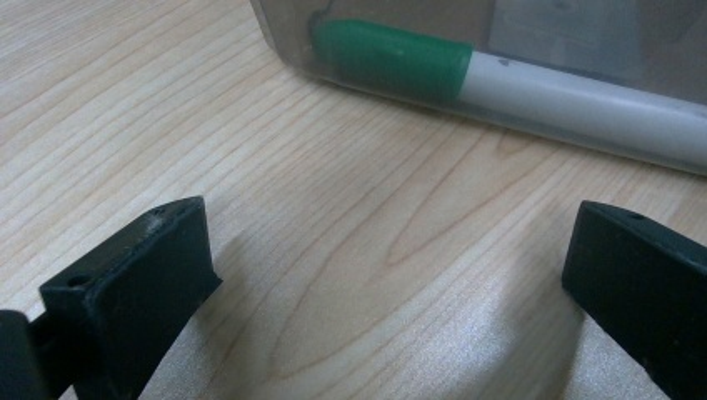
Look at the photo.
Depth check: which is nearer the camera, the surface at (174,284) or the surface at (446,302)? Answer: The surface at (174,284).
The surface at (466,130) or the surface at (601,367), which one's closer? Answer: The surface at (601,367).
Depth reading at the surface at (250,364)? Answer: About 0.089 m.
